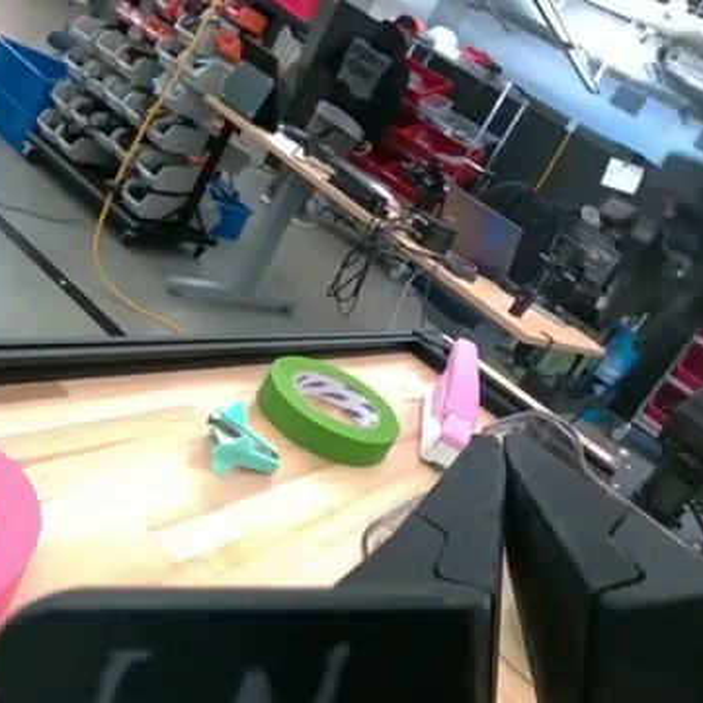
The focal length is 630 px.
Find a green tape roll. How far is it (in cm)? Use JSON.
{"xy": [354, 442], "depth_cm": 49.2}
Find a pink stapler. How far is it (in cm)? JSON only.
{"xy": [450, 403], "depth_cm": 59.7}
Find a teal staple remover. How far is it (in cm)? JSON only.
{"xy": [241, 448], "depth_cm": 41.2}
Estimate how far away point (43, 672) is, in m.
0.04
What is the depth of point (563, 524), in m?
0.07
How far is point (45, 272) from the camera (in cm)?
228.8
